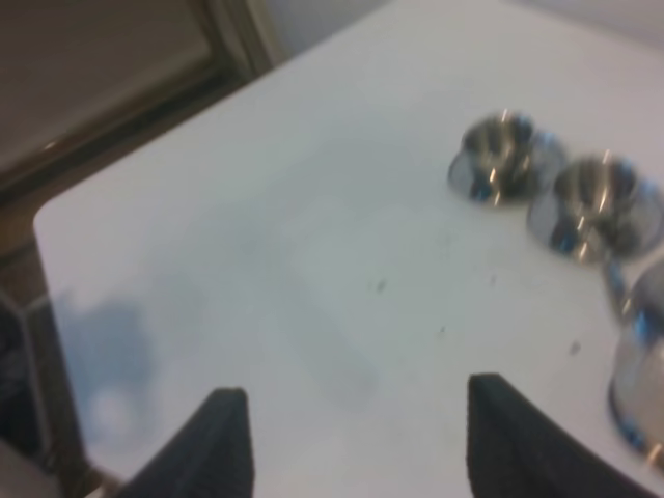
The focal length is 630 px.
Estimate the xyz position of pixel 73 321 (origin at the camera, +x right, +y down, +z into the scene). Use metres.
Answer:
(-0.248, 0.067, 0.605)

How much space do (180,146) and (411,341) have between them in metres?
0.434

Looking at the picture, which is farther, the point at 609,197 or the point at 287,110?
the point at 287,110

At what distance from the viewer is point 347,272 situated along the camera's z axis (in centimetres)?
54.3

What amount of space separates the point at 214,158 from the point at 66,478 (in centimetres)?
115.0

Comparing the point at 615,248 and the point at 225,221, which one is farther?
the point at 225,221

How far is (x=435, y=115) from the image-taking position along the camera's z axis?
2.173ft

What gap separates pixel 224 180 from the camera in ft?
2.280

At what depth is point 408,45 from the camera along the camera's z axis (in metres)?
0.781

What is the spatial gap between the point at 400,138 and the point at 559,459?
585 mm

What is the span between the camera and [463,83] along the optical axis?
2.253 ft

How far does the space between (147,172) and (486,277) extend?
0.441 metres

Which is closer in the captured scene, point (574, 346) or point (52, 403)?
point (574, 346)

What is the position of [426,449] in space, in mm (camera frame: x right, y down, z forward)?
(60, 129, 412)

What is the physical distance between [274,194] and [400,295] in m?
0.205

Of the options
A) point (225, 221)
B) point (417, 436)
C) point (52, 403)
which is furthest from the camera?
point (52, 403)

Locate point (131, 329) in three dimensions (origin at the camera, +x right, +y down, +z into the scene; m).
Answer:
(-0.183, 0.071, 0.574)

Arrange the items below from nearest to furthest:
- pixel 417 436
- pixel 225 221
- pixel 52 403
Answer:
1. pixel 417 436
2. pixel 225 221
3. pixel 52 403

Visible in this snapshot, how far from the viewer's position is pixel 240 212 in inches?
25.44

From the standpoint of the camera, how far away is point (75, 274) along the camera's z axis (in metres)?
0.654

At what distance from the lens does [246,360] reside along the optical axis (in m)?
0.508

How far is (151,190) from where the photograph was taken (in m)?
0.723

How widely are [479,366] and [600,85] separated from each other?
0.335 m
